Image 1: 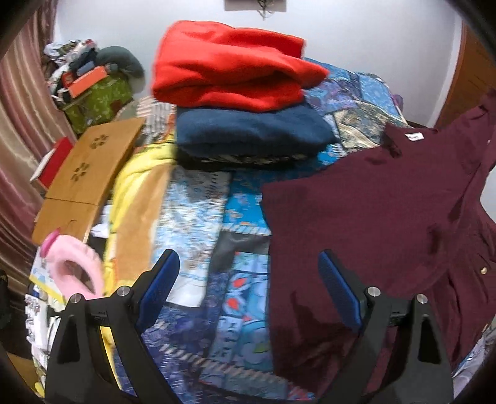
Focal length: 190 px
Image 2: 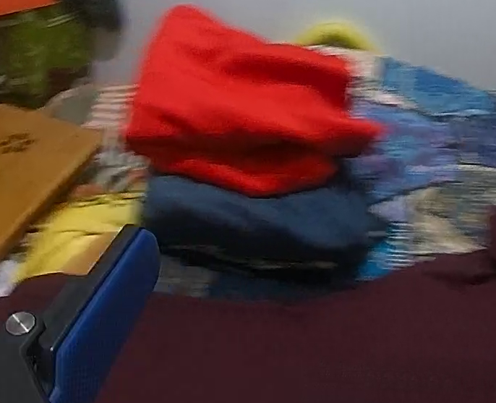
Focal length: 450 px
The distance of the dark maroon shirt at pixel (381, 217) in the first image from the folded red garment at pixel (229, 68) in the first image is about 10.4 in.
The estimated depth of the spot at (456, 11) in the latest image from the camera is 53.4 in.
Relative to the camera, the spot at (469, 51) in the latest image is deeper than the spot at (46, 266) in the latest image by 37.7 in.
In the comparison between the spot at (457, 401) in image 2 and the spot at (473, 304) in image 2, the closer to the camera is the spot at (457, 401) in image 2.
